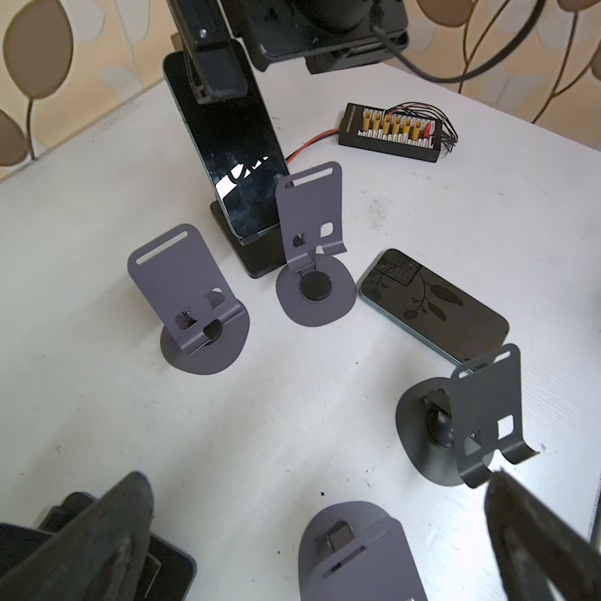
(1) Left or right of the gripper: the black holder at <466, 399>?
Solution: Should be right.
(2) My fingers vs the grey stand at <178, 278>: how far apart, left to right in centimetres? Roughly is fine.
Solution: 11 centimetres to the left.
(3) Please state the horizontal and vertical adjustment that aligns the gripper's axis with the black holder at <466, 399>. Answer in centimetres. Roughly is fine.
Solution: Go 10 centimetres to the right and 7 centimetres down.
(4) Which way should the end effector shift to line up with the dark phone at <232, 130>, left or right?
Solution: I'd say left.
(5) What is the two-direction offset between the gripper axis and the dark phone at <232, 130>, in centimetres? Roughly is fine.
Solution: To line the gripper up with the dark phone at <232, 130> in its own frame, it should move 8 centimetres to the left and 8 centimetres up.
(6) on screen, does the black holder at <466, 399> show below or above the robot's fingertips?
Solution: In the image, the black holder at <466, 399> is above the robot's fingertips.
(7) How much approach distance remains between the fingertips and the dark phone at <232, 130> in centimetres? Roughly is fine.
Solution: The dark phone at <232, 130>: 26 centimetres.
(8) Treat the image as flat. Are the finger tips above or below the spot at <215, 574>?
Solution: The finger tips appear above the spot at <215, 574> in the image.
